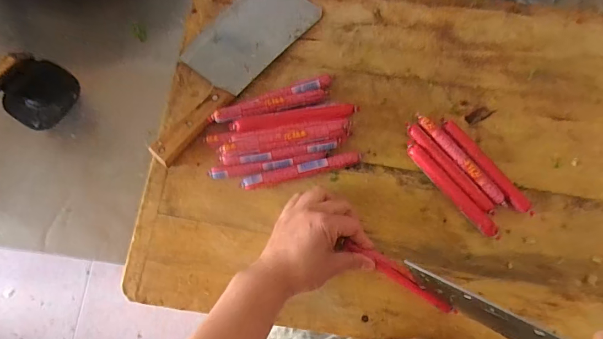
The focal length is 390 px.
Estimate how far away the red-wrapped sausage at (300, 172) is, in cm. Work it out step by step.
Edge pixels: (241, 185), (360, 156)
Physical size ≈ 14.3 cm
Size in pixels = √((360 − 241)² + (185 − 156)²) = 122 px
Depth = focal length × physical size ÷ size in pixels = 390 × 14.3 ÷ 122 = 45.7 cm
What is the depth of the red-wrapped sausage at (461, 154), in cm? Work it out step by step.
Edge pixels: (419, 115), (506, 204)
Physical size ≈ 14.6 cm
Size in pixels = √((506 − 419)² + (204 − 115)²) = 124 px
Depth = focal length × physical size ÷ size in pixels = 390 × 14.6 ÷ 124 = 45.9 cm
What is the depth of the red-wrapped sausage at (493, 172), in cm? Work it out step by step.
Edge pixels: (444, 122), (531, 214)
Physical size ≈ 14.9 cm
Size in pixels = √((531 − 444)² + (214 − 122)²) = 127 px
Depth = focal length × physical size ÷ size in pixels = 390 × 14.9 ÷ 127 = 45.8 cm
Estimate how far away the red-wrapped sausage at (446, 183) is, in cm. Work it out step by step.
Edge pixels: (407, 146), (496, 236)
Physical size ≈ 14.5 cm
Size in pixels = √((496 − 407)² + (236 − 146)²) = 127 px
Depth = focal length × physical size ÷ size in pixels = 390 × 14.5 ÷ 127 = 44.5 cm
